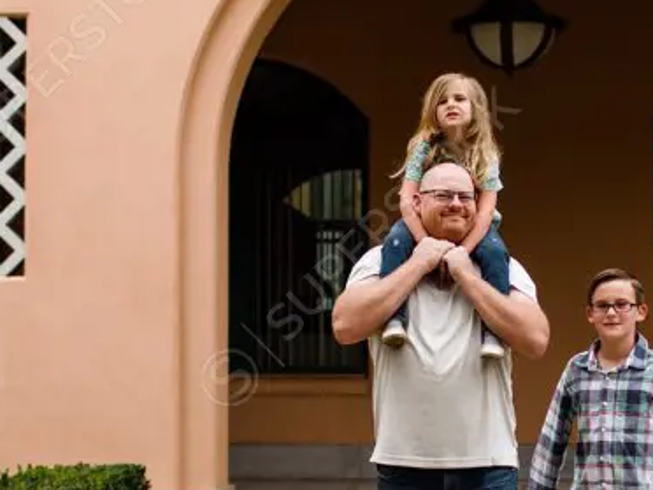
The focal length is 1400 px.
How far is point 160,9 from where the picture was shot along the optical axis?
8.11m

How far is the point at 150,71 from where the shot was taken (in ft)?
26.5

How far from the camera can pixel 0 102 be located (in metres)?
8.35

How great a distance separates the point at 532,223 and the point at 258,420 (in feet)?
8.80

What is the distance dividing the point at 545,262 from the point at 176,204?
3.75 meters

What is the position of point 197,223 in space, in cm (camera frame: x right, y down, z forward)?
(-72, -12, 811)

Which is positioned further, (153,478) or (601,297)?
(153,478)

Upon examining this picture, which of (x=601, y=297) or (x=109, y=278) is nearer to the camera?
(x=601, y=297)

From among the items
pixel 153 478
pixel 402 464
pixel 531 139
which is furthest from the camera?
pixel 531 139

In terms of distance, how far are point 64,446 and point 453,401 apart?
4.49 meters

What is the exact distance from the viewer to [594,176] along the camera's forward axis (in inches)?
425

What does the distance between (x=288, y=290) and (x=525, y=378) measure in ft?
6.94

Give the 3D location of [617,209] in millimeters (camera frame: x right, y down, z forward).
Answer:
(2271, -279, 10766)

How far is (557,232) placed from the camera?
10.8 metres

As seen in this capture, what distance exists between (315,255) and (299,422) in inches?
53.1

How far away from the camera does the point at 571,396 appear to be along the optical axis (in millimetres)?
4375

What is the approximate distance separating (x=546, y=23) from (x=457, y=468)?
232 inches

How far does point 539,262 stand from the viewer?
1077 cm

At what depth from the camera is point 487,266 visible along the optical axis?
3998 millimetres

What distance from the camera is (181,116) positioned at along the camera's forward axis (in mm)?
8047

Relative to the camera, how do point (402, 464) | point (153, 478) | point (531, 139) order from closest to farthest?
point (402, 464) < point (153, 478) < point (531, 139)

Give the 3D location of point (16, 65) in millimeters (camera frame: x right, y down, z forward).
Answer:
(-1743, -1016, 8314)

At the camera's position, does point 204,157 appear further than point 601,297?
Yes
